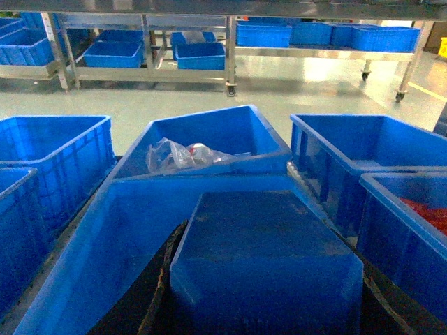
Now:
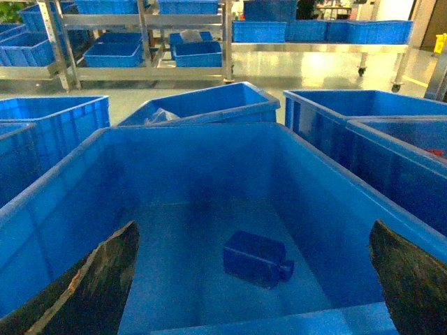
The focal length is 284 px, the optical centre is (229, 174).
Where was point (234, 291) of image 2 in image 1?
out of view
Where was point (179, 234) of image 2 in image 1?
hidden
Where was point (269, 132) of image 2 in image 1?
[280, 185]
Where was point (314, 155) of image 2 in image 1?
hidden
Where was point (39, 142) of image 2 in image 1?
[40, 184]
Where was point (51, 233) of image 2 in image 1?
out of view
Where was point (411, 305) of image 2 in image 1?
on the gripper
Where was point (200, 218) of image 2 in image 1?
hidden
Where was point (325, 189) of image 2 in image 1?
hidden
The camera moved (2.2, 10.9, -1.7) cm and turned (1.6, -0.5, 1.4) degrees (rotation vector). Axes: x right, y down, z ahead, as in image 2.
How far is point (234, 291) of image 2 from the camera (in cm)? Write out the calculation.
In image 1: out of view, so can't triangulate
Depth ~ 36.1 cm
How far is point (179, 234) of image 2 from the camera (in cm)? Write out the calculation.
In image 1: hidden, so can't triangulate
Depth ~ 47.3 cm
